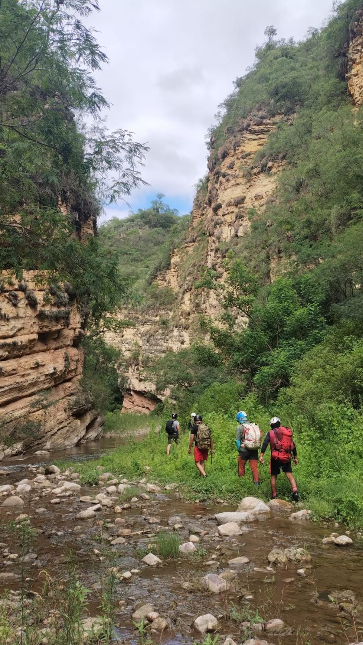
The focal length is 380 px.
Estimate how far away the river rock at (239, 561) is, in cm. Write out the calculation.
Endpoints: (227, 563), (249, 559)
Physical size ≈ 24.7 cm
Size in pixels = √((249 − 227)² + (563 − 559)²) = 22 px
Distance from the camera = focal length × physical size / size in pixels = 380 × 24.7 / 22 = 426.6 cm
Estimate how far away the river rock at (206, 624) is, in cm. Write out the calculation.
Endpoints: (193, 628), (217, 620)
Physical size ≈ 20.7 cm
Size in pixels = √((217 − 193)² + (628 − 620)²) = 25 px
Distance from the camera = focal length × physical size / size in pixels = 380 × 20.7 / 25 = 314.6 cm
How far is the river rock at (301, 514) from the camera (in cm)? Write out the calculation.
Endpoints: (290, 515), (311, 514)
Physical size ≈ 32.6 cm
Size in pixels = √((311 − 290)² + (515 − 514)²) = 21 px
Distance from the camera = focal length × physical size / size in pixels = 380 × 32.6 / 21 = 589.9 cm
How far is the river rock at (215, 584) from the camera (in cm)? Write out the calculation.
Endpoints: (201, 583), (228, 583)
Physical size ≈ 26.8 cm
Size in pixels = 228 − 201 = 27 px
Distance from the camera = focal length × physical size / size in pixels = 380 × 26.8 / 27 = 377.2 cm
